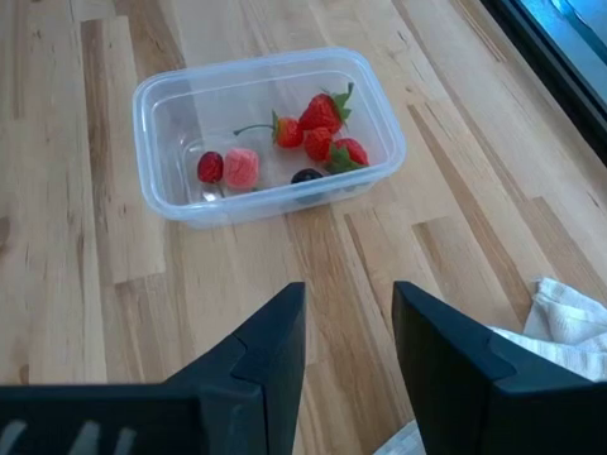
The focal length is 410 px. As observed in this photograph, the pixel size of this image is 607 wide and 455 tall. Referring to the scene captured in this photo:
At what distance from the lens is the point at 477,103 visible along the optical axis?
1.224ft

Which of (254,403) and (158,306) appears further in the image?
(158,306)

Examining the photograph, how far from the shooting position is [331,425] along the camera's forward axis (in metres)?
0.24

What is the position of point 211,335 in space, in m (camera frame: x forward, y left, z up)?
(0.262, 0.059, -0.069)

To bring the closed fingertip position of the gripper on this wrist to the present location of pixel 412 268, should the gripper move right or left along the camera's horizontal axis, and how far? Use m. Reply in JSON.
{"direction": "right", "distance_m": 0.065}

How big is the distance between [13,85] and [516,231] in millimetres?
430

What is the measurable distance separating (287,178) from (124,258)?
0.13 m

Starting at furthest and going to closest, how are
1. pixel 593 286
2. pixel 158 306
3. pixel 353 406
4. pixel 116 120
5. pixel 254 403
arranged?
pixel 116 120 > pixel 593 286 > pixel 158 306 > pixel 353 406 > pixel 254 403

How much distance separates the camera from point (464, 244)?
11.94 inches

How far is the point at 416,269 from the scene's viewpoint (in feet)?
0.96

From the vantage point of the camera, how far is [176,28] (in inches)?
15.59

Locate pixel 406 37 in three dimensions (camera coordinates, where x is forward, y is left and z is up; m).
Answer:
(0.410, -0.103, 0.191)

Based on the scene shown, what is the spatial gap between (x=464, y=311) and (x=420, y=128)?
163mm

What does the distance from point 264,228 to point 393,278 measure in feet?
0.33

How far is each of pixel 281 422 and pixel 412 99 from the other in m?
0.35

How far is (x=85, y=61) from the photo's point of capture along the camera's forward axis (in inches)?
14.50

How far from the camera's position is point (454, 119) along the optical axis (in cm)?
36.1

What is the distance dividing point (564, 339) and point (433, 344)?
0.774 ft

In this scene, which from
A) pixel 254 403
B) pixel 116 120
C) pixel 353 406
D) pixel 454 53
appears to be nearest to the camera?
pixel 254 403

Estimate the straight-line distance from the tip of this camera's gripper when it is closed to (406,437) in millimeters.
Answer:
172

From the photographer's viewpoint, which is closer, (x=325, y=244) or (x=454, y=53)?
(x=325, y=244)

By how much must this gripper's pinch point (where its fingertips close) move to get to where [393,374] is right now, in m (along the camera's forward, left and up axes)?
(0.148, -0.044, -0.074)

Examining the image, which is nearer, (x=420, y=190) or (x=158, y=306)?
(x=158, y=306)

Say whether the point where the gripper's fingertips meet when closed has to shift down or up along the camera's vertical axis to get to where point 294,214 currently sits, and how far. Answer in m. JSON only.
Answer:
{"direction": "up", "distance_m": 0.029}

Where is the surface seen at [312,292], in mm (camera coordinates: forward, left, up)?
(280, -6, -44)

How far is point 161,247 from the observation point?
0.949ft

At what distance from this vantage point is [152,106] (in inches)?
11.77
